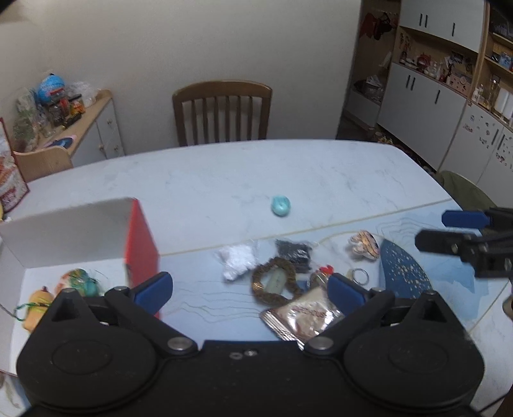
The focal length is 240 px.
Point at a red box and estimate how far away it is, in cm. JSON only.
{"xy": [141, 244], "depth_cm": 24.9}
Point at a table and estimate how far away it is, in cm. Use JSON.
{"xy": [321, 180], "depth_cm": 48.3}
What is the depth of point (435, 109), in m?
1.518
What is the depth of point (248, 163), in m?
0.508
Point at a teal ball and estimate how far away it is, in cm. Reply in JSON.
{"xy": [281, 205], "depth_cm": 39.2}
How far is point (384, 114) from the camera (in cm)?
218.3
